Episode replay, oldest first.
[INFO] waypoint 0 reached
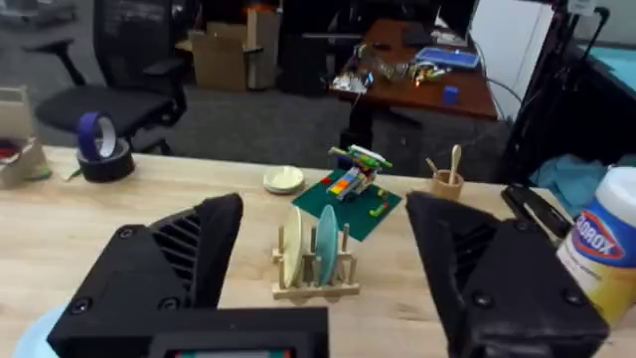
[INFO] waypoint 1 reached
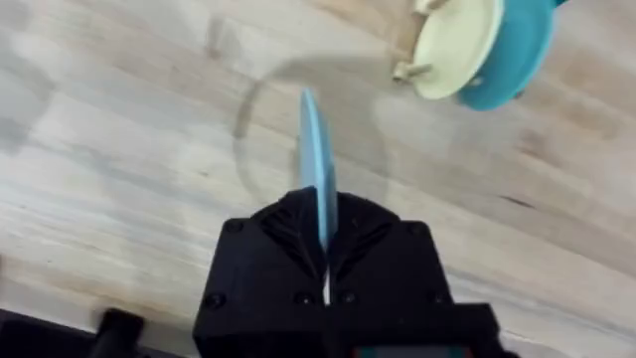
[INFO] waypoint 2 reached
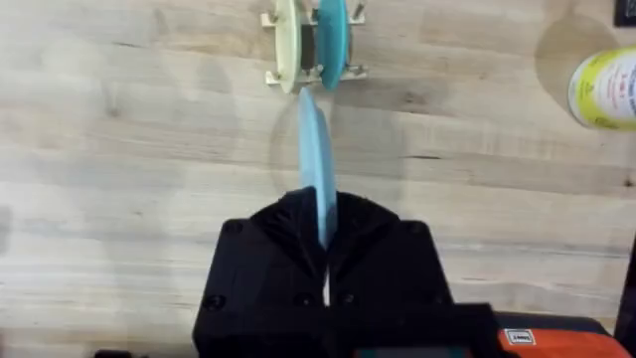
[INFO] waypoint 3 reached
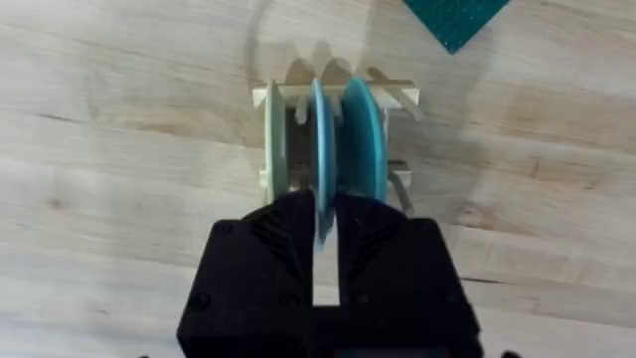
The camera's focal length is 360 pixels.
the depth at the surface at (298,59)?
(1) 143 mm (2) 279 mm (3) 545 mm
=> 2
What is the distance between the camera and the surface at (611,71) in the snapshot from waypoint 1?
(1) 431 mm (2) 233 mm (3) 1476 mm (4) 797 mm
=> 1
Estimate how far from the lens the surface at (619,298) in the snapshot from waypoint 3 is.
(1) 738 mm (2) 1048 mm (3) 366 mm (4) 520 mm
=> 3
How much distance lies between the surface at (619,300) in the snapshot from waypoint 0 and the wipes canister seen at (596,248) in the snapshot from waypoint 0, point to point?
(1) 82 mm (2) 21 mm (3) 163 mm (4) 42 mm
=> 1
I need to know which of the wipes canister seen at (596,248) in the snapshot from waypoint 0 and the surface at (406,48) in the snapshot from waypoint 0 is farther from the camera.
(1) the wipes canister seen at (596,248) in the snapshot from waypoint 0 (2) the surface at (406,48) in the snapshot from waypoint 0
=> 2
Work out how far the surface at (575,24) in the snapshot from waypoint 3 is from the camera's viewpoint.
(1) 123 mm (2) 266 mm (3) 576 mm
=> 2
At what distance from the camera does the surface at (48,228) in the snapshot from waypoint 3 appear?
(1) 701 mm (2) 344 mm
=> 2
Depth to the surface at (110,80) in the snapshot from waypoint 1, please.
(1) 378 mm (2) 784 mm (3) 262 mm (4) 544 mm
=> 1
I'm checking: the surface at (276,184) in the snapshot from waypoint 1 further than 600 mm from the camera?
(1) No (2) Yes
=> 1
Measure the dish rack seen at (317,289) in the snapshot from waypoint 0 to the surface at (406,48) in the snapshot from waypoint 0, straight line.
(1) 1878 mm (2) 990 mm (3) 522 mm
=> 1
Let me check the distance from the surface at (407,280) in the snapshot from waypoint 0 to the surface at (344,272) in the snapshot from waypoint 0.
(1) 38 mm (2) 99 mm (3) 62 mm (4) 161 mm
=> 2
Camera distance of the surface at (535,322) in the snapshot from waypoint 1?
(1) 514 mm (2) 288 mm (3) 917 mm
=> 1
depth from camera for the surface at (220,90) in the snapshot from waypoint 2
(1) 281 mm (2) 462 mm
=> 2
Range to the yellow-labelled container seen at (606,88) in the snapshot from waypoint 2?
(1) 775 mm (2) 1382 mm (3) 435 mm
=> 3
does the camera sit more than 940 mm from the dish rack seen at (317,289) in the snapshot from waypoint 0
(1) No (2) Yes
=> 1
